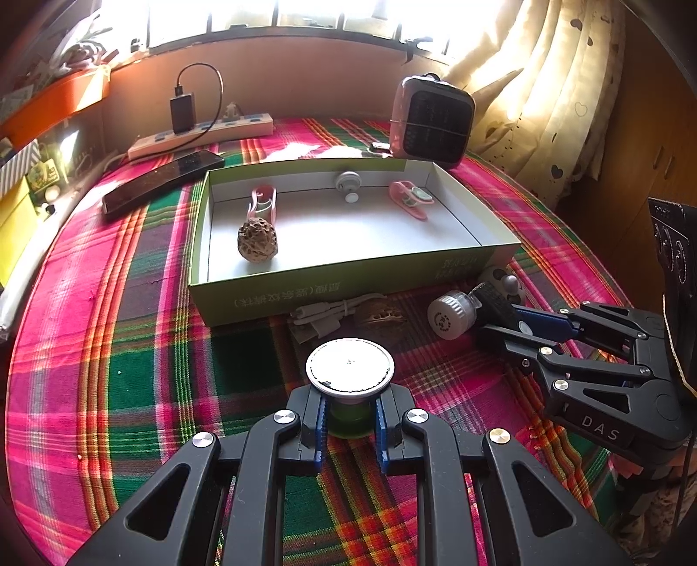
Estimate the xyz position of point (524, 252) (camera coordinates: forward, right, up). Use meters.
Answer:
(0.246, 0.193, 0.048)

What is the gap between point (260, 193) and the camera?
0.207 m

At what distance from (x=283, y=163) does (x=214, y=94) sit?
0.399 m

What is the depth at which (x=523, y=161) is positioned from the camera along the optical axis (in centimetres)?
59.4

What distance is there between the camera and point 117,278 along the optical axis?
0.498 feet

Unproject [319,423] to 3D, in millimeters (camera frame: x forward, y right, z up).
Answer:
(77, -9, -40)

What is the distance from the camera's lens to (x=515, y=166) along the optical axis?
24.18 inches

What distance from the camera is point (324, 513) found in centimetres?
9.1

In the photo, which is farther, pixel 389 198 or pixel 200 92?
pixel 200 92

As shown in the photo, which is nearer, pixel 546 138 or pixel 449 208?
pixel 449 208

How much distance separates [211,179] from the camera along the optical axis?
0.200 metres

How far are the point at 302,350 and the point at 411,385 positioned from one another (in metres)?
0.063

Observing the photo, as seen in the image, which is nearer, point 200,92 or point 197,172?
point 197,172

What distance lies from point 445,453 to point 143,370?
6.07 inches

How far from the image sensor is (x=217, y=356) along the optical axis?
0.435 feet

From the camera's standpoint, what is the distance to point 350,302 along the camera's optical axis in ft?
0.510

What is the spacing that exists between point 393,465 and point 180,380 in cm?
11.7
